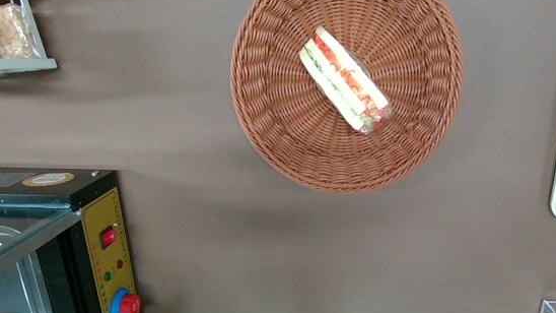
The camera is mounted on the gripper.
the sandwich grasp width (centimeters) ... 5.2
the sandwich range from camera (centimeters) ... 45.7
